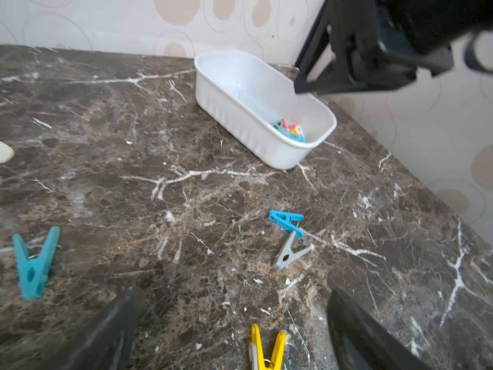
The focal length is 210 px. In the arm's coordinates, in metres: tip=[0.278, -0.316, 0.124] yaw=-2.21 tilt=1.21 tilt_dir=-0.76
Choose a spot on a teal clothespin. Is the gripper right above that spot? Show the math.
Teal clothespin: at (33, 265)
Where the gripper would land: (190, 337)
Error right in the image ~ -0.133 m
Error up in the image ~ 0.040 m
Image right, in the arm's axes = (cos(yaw), sin(yaw)) = (cos(-2.21), sin(-2.21)) = (-0.597, -0.803)
Image up, in the arm's axes = (-sin(yaw), cos(yaw)) = (0.803, -0.597)
Move = error right * image right + error up * image up = -0.133 * (-0.597, -0.803) + 0.040 * (0.803, -0.597) = (0.112, 0.083) m
Goal = tip + move = (0.278, -0.316) + (0.112, 0.083) = (0.390, -0.233) m
Distance to move = sqrt(0.112**2 + 0.083**2) = 0.139 m
Lined up (within 0.02 m)? 0.139 >= 0.02, so no
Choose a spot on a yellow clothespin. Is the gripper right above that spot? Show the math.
Yellow clothespin: at (278, 353)
Where the gripper would land: (190, 337)
Error right in the image ~ 0.075 m
Error up in the image ~ -0.010 m
Image right, in the arm's axes = (cos(yaw), sin(yaw)) = (cos(-2.21), sin(-2.21)) = (-0.597, -0.803)
Image up, in the arm's axes = (-sin(yaw), cos(yaw)) = (0.803, -0.597)
Move = error right * image right + error up * image up = 0.075 * (-0.597, -0.803) + (-0.010) * (0.803, -0.597) = (-0.053, -0.054) m
Goal = tip + move = (0.278, -0.316) + (-0.053, -0.054) = (0.225, -0.370) m
Distance to move = sqrt((-0.053)**2 + (-0.054)**2) = 0.076 m
Lined up (within 0.02 m)? 0.076 >= 0.02, so no
